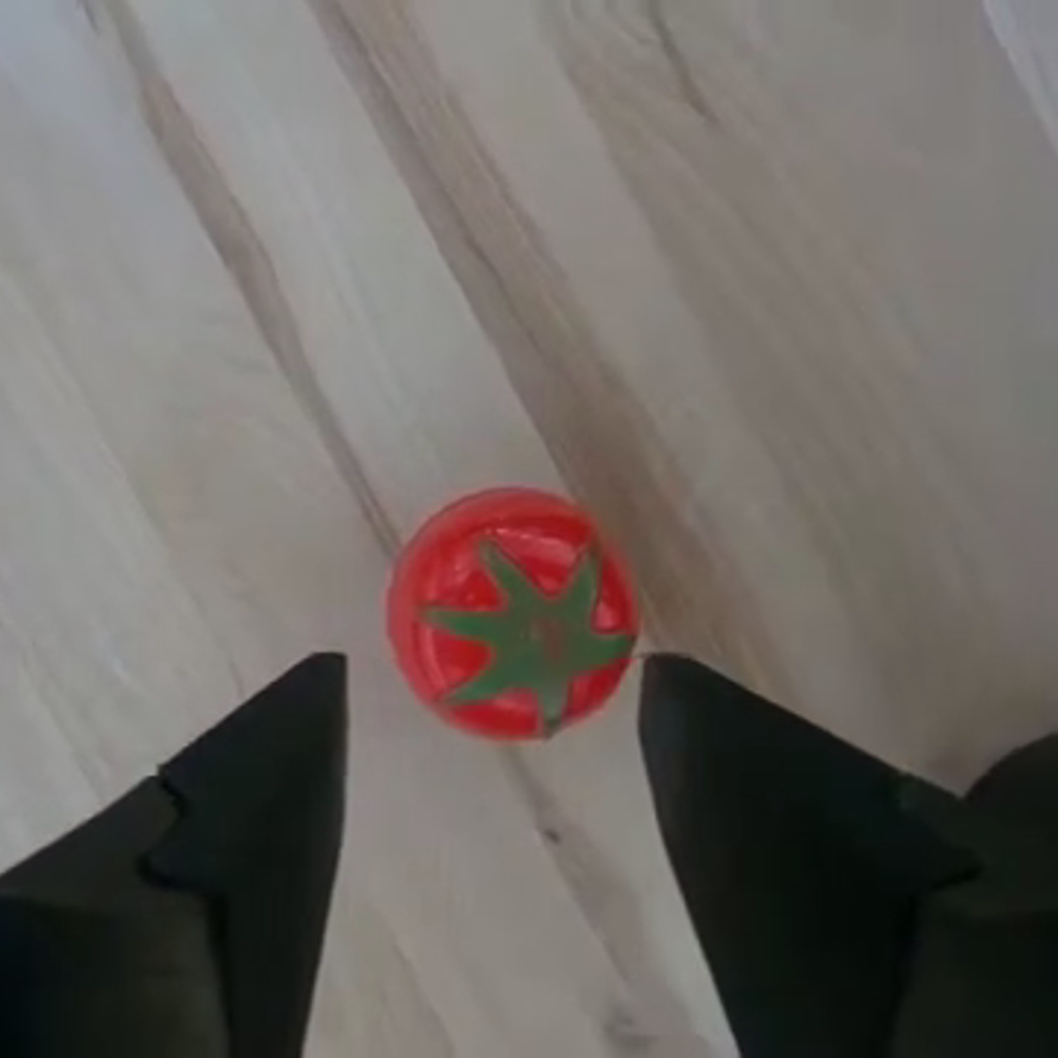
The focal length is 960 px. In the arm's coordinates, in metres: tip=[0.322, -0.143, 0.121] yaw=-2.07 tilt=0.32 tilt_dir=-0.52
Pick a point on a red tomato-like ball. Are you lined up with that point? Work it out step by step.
Red tomato-like ball: pixel (512, 612)
Spot straight below the gripper: (465, 621)
Error right in the picture: about 0.009 m
Error up in the picture: about 0.002 m
Picture right, in the arm's axes = (cos(yaw), sin(yaw)) = (cos(-2.07), sin(-2.07)) = (-0.479, -0.878)
Picture up, in the arm's axes = (-sin(yaw), cos(yaw)) = (0.878, -0.479)
Move = error right * picture right + error up * picture up = 0.009 * (-0.479, -0.878) + 0.002 * (0.878, -0.479) = (-0.003, -0.009) m
Target = tip + move = (0.322, -0.143) + (-0.003, -0.009) = (0.319, -0.152) m
Length of the move = sqrt((-0.003)^2 + (-0.009)^2) = 0.009 m
Lined up (within 0.02 m)? 0.009 < 0.02, so yes
